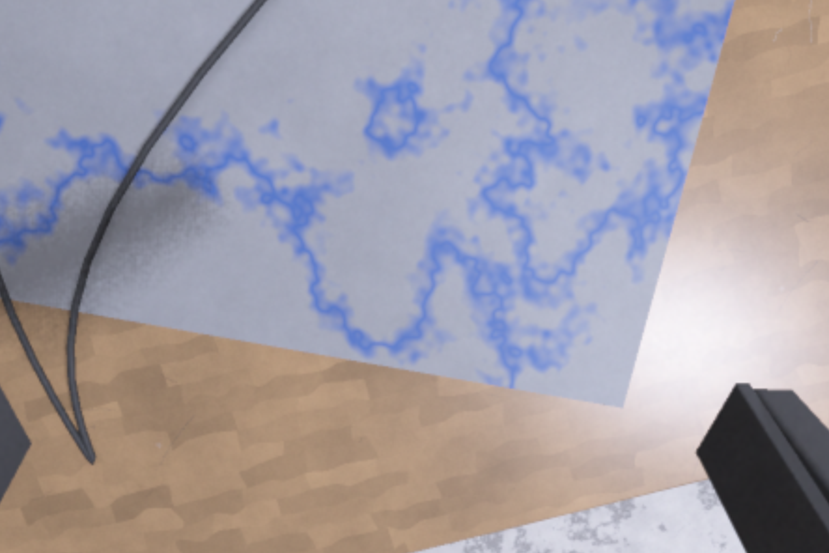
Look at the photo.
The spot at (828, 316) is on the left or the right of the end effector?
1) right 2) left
1) right
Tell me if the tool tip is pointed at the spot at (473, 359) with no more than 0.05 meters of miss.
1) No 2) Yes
1) No
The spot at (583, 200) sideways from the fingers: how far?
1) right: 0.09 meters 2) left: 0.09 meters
1) right: 0.09 meters
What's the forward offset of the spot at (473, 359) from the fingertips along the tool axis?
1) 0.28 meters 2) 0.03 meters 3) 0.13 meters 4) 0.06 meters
3) 0.13 meters
